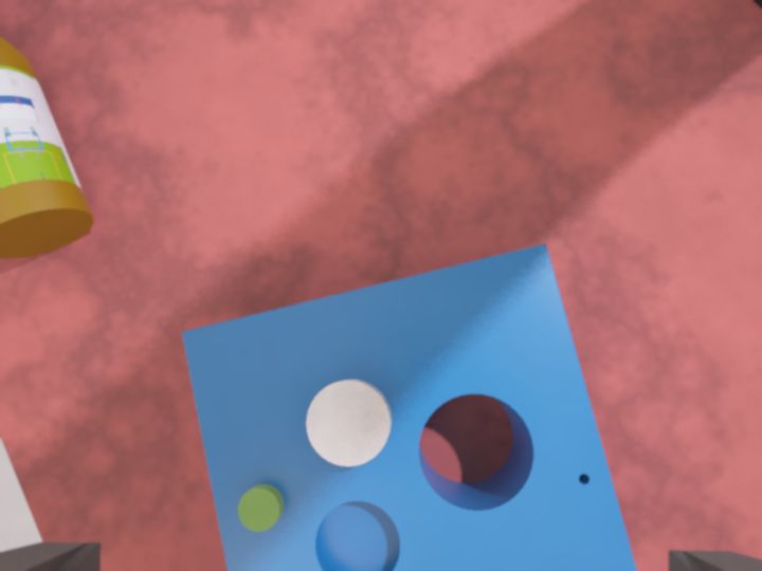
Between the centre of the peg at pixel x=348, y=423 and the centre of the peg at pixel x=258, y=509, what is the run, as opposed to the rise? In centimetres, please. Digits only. 5
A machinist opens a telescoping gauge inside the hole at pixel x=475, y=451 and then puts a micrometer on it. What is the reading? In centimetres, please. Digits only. 4
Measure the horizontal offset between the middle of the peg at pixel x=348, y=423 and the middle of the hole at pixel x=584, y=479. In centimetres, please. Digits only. 9
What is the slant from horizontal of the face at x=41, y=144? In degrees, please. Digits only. 64
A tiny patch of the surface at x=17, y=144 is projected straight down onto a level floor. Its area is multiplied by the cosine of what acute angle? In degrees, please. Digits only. 39
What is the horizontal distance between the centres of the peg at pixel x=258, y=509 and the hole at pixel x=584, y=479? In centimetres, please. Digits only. 12
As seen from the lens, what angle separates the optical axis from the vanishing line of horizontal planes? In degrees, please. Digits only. 82
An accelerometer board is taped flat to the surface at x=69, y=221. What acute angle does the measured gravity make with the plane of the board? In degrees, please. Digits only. 0
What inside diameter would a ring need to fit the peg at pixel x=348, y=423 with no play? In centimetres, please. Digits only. 3
